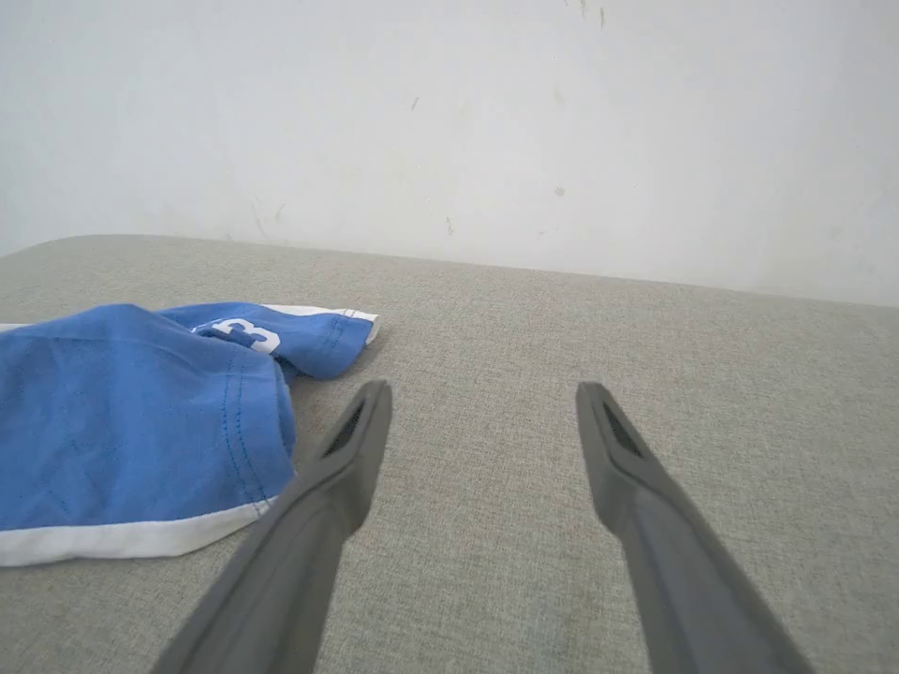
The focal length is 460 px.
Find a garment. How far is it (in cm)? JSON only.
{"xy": [91, 427], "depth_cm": 18.0}
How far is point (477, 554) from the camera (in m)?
0.177
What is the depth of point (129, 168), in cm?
60.4
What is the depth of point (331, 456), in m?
0.087
